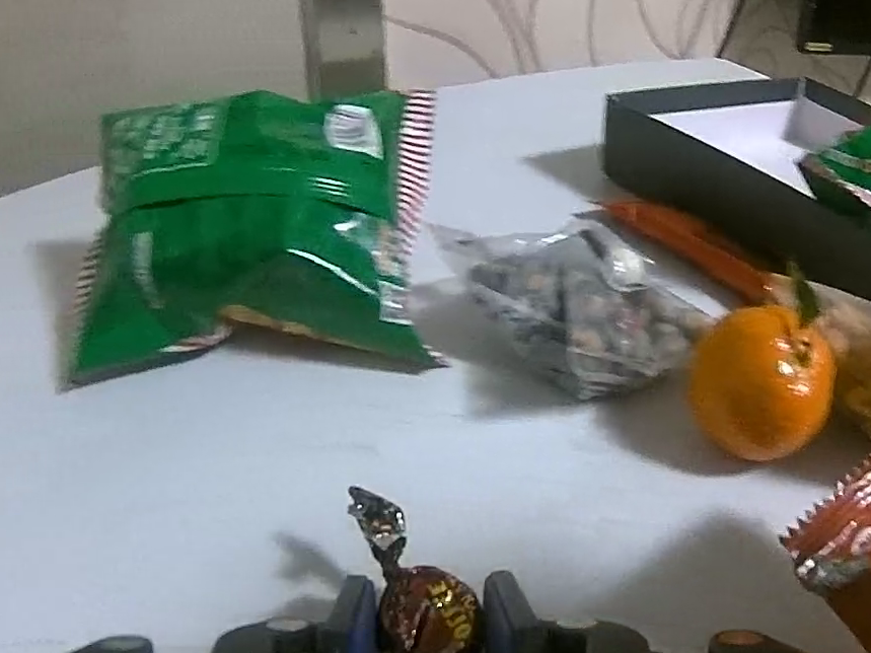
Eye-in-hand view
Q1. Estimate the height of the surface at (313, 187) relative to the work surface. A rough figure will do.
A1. Approx. 6 cm.

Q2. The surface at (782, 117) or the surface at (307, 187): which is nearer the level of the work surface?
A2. The surface at (782, 117).

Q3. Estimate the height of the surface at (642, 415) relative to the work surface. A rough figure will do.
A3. Approx. 0 cm.

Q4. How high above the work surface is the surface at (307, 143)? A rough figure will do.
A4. Approx. 6 cm.

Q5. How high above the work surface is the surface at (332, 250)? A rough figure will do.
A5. Approx. 4 cm.

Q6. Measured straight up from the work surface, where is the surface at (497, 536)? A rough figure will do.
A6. Approx. 0 cm.

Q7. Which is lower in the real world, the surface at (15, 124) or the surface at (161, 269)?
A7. The surface at (15, 124).

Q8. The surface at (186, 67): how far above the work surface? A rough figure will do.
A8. Approx. 3 cm.

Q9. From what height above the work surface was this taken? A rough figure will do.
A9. Approx. 15 cm.

